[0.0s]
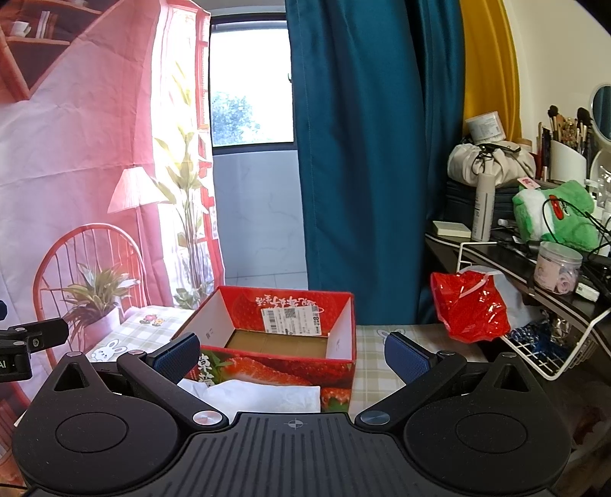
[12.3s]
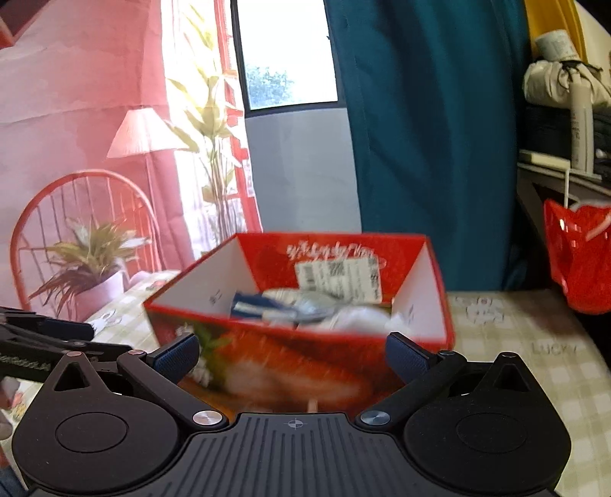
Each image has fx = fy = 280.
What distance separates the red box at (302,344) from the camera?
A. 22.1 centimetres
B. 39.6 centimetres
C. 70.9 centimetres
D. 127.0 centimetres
A
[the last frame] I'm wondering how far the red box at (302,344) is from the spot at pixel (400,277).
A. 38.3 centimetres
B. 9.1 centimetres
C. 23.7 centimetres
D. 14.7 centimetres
C
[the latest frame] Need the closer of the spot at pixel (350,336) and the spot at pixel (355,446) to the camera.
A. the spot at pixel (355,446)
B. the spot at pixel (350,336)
A
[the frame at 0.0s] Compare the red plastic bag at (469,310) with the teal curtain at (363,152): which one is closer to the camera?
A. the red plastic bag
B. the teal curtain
A
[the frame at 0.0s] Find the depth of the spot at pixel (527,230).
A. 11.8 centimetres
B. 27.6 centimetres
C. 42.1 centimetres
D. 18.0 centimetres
C
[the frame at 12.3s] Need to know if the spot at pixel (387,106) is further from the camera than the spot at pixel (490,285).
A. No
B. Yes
A
